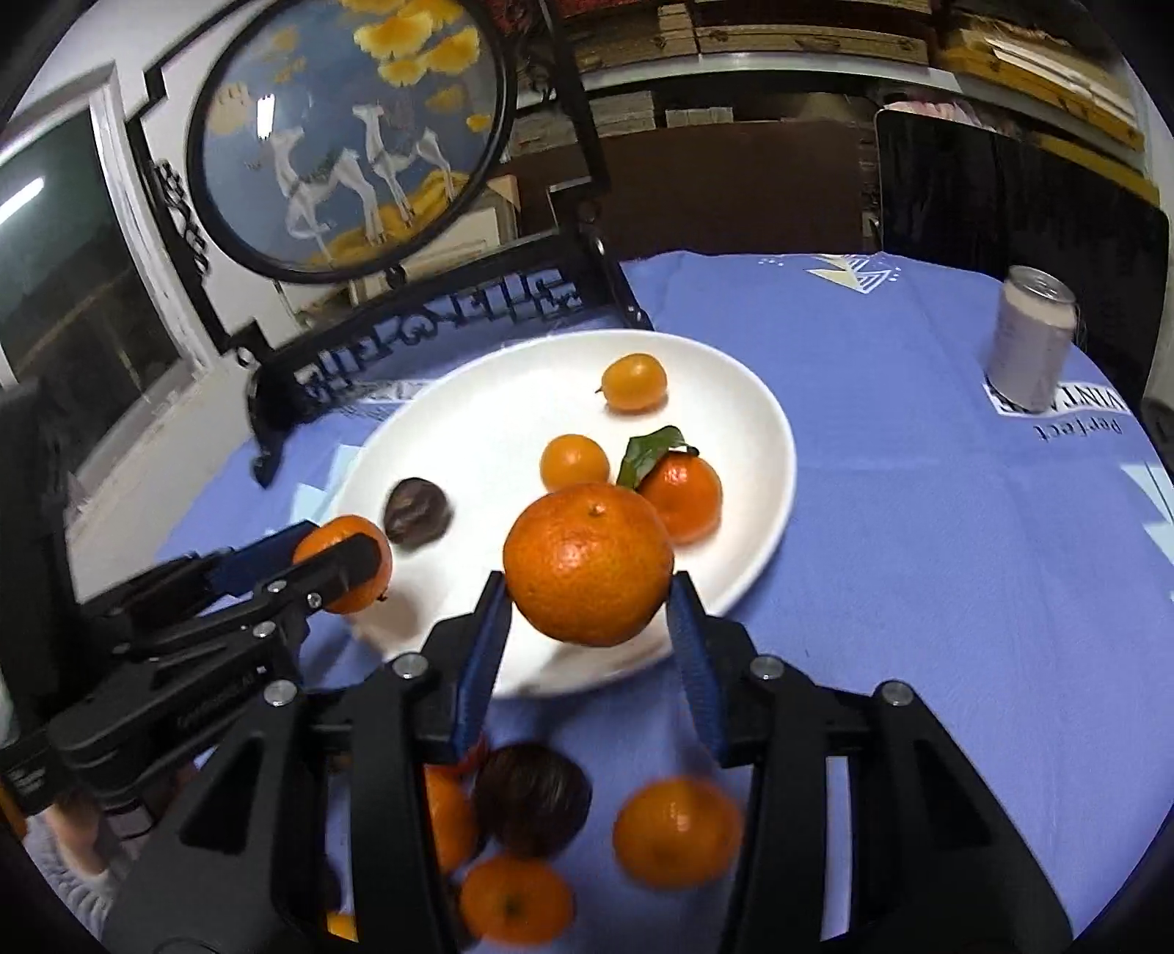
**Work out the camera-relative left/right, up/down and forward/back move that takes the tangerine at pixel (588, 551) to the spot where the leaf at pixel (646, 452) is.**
right 0.025 m, up 0.025 m, forward 0.090 m

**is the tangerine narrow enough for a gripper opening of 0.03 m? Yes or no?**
no

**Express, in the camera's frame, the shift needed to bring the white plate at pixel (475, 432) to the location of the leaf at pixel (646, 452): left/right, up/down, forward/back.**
right 0.102 m, down 0.017 m, back 0.110 m

